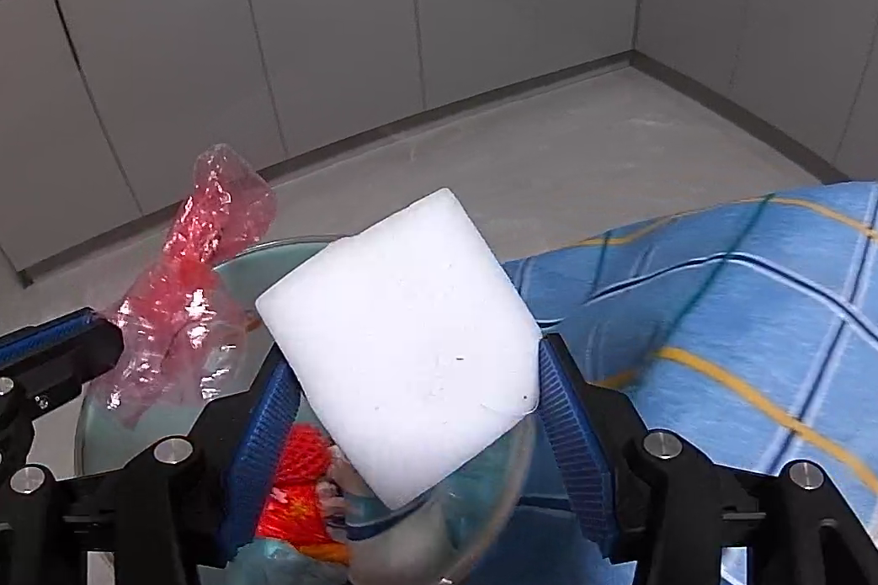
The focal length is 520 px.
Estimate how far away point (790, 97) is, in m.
1.153
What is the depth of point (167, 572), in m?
0.049
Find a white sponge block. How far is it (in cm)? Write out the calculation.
Location: (406, 333)
Endpoints: (342, 239), (480, 450)
Size in the image = sqrt((480 - 342)^2 + (450 - 239)^2) = 252 px
Physical size ≈ 5.6 cm
Distance = focal length * physical size / size in the image = 520 * 5.6 / 252 = 11.6 cm
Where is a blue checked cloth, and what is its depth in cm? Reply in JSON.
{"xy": [775, 329], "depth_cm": 19.8}
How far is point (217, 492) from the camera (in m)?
0.069
